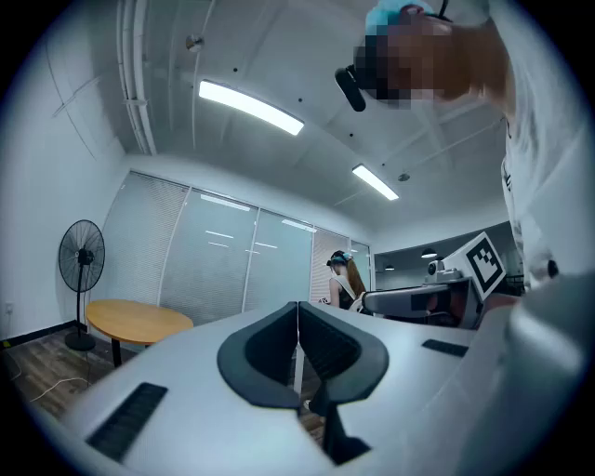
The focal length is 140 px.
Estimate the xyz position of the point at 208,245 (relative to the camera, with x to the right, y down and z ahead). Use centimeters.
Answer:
(-115.8, 13.3, 166.3)

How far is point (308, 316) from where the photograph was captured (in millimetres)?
98

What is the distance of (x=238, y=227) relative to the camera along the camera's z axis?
1927mm

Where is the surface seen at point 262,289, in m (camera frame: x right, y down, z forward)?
(-0.489, 0.766, 1.889)

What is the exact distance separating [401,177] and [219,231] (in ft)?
9.110

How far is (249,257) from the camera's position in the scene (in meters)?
1.910

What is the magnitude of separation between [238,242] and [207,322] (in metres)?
1.138

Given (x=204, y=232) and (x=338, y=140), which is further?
(x=338, y=140)

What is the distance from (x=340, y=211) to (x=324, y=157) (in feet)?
4.214

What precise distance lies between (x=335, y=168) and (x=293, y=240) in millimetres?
1750

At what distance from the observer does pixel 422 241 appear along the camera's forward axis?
2.511 meters

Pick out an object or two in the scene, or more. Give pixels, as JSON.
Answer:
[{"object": "glass partition", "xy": [224, 261]}, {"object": "standing fan", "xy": [81, 255]}]

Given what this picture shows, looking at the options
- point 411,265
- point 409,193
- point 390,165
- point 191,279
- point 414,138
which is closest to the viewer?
point 191,279

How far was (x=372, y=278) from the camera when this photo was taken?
330.6 cm

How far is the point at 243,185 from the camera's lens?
2.107 metres

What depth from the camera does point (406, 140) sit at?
74.05 inches

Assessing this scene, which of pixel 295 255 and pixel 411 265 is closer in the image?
pixel 295 255

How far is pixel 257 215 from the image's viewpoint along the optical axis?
2.117m
